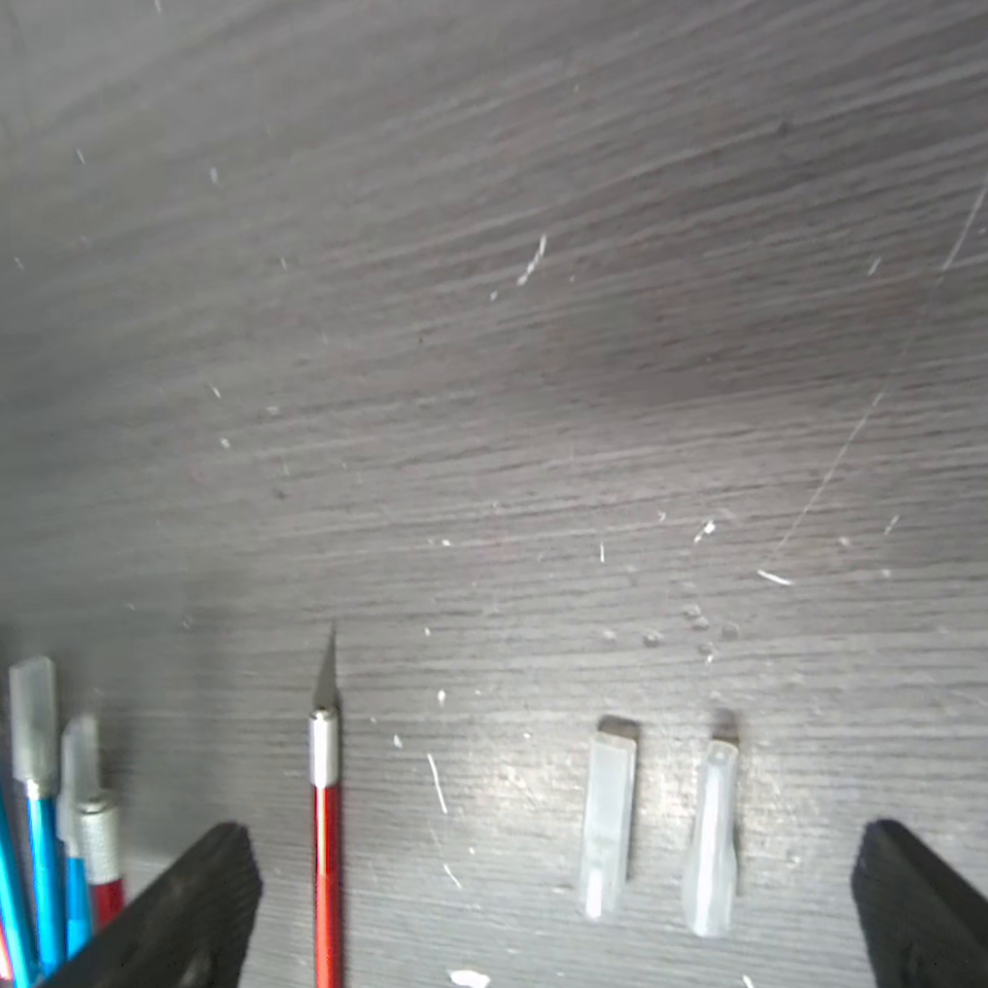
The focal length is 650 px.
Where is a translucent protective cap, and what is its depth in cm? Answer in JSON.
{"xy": [708, 895], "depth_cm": 15.5}
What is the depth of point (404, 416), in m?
0.177
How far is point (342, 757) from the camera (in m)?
0.203
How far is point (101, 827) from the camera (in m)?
0.243
